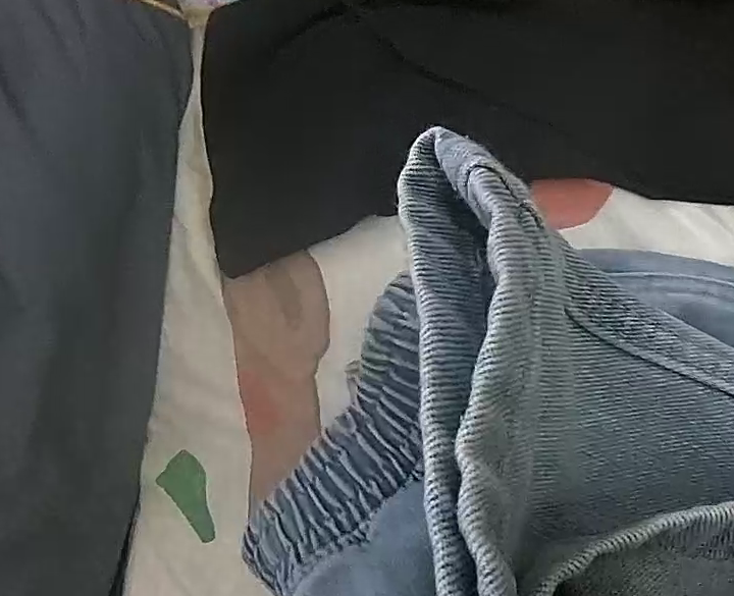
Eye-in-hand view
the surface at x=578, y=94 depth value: 12.4 inches.
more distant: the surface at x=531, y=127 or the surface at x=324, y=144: The surface at x=324, y=144.
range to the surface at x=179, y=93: 16.5 inches.
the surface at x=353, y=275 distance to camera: 14.7 inches.
